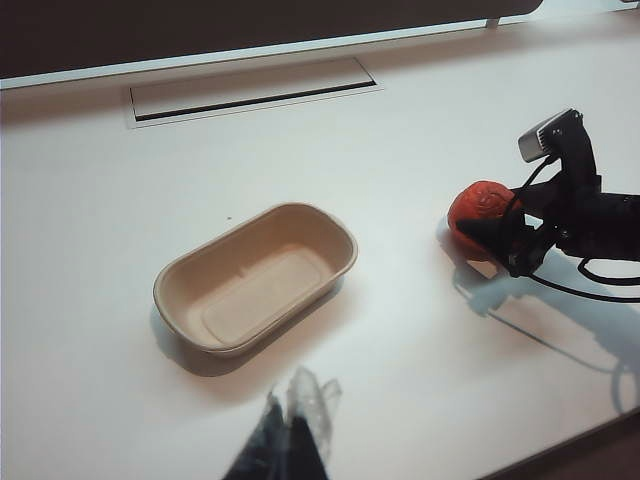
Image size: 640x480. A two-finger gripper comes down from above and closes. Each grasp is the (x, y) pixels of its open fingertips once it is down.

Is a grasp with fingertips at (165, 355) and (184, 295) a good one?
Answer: No

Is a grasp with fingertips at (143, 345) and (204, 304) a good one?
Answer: Yes

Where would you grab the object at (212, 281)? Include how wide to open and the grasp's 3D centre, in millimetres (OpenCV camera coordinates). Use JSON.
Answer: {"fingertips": [[292, 293], [313, 339]], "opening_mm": 53, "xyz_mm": [-24, 68, 413]}

